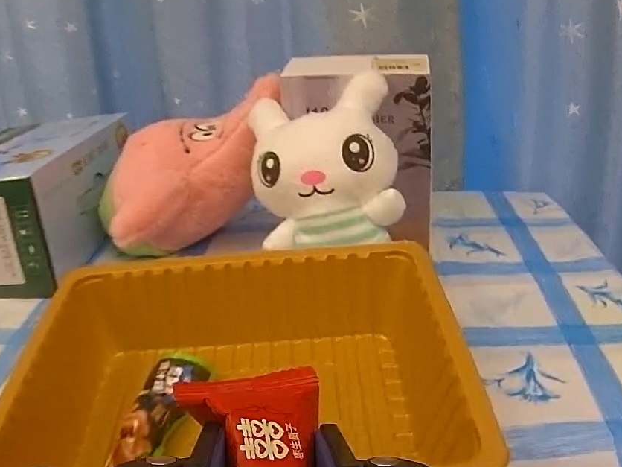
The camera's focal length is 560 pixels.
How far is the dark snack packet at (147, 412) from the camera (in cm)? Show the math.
Actual span ≈ 3.0 cm
Opposite edges: (133, 403), (172, 428)
Span in the image = √((172 - 133)² + (428 - 403)²) = 46 px
Distance = focal length × actual span / span in the image = 560 × 3.0 / 46 = 36.5 cm
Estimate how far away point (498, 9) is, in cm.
58.1
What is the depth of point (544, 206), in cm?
62.3
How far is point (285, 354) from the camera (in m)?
0.411
